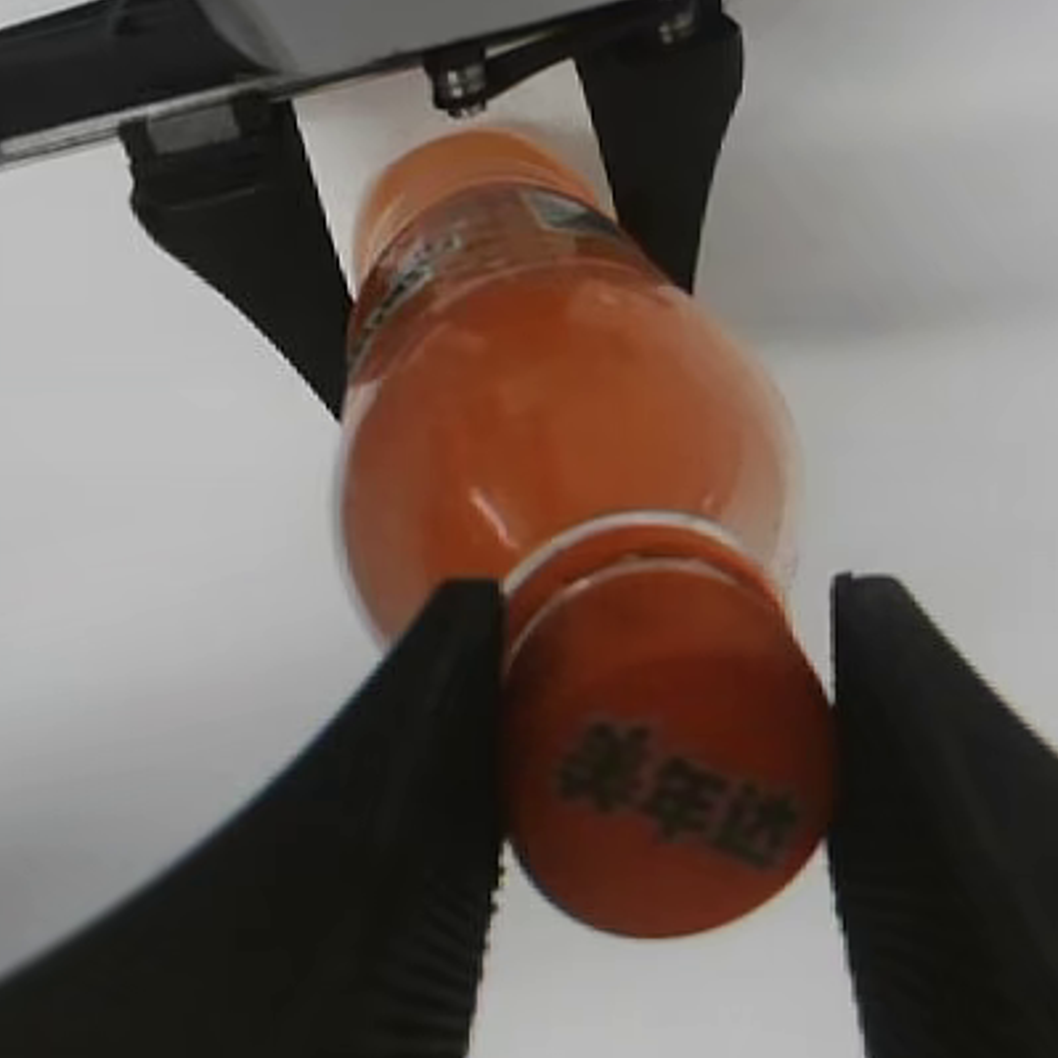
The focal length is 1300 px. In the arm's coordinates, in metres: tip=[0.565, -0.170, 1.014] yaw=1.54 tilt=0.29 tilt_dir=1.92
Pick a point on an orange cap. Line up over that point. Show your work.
Orange cap: pixel (669, 764)
Spot straight below the gripper: (672, 686)
Gap right in the picture ≈ -0.005 m
Gap up in the picture ≈ 0.005 m (as if seen from straight overhead; perspective puts the point's pixel below the landing spot)
Picture right, in the arm's axes = (cos(yaw), sin(yaw)) = (cos(1.54), sin(1.54)) = (0.031, 1.000)
Picture up, in the arm's axes = (-sin(yaw), cos(yaw)) = (-1.000, 0.031)
Move = gap right × picture right + gap up × picture up = -0.005 × (0.031, 1.000) + 0.005 × (-1.000, 0.031) = (-0.005, -0.005) m
Goal = tip + move = (0.565, -0.170) + (-0.005, -0.005) = (0.560, -0.175) m
Length of the move = √((-0.005)² + (-0.005)²) = 0.007 m
Lined up before moving (within 0.02 m)? 0.007 < 0.02, so yes
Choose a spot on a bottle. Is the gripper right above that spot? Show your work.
Bottle: pixel (563, 436)
Spot straight below the gripper: (672, 686)
Gap right in the picture ≈ -0.006 m
Gap up in the picture ≈ 0.019 m
Picture right, in the arm's axes = (cos(yaw), sin(yaw)) = (cos(1.54), sin(1.54)) = (0.031, 1.000)
Picture up, in the arm's axes = (-sin(yaw), cos(yaw)) = (-1.000, 0.031)
Move = gap right × picture right + gap up × picture up = -0.006 × (0.031, 1.000) + 0.019 × (-1.000, 0.031) = (-0.019, -0.005) m
Goal = tip + move = (0.565, -0.170) + (-0.019, -0.005) = (0.546, -0.175) m
Length of the move = √((-0.019)² + (-0.005)²) = 0.01965 m
Lined up (within 0.02 m)? 0.01965 < 0.02, so yes
